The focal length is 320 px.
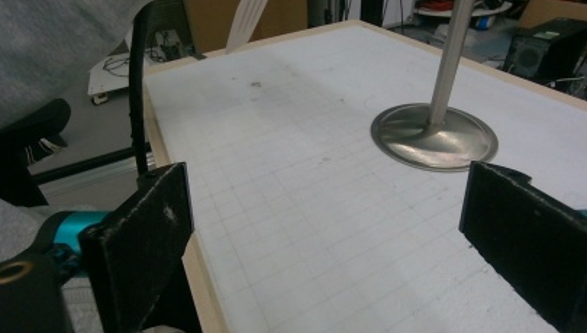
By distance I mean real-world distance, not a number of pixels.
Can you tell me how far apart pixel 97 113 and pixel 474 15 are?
3.114 metres

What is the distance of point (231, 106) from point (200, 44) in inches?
67.63

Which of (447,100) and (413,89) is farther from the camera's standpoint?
(413,89)

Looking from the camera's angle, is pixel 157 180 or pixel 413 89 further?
pixel 413 89

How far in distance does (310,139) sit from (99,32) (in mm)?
270

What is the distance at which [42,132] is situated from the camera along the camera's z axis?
1.151ft

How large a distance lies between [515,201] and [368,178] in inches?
10.45

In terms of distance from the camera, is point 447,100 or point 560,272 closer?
point 560,272

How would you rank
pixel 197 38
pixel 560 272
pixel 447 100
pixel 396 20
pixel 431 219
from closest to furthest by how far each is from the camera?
1. pixel 560 272
2. pixel 431 219
3. pixel 447 100
4. pixel 197 38
5. pixel 396 20

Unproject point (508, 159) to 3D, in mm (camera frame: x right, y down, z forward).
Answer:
(237, -7, 346)

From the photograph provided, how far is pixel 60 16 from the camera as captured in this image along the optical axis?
1.034 feet

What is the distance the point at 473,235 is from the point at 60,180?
5.523 ft

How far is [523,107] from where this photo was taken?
42.6 centimetres

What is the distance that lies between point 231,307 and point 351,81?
408mm

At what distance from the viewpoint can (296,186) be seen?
1.106 ft

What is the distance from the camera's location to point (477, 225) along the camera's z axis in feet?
0.290

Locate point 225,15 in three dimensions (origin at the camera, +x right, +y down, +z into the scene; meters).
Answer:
(-0.420, -0.935, 1.929)

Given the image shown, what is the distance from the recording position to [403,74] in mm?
533

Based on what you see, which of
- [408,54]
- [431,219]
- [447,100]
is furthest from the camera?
[408,54]

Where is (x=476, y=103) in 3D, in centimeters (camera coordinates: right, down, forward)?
(25.8, -8.9, 44.4)

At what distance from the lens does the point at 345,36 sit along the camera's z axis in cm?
71.0

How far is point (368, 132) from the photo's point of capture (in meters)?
0.407

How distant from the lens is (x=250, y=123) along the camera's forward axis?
0.443m
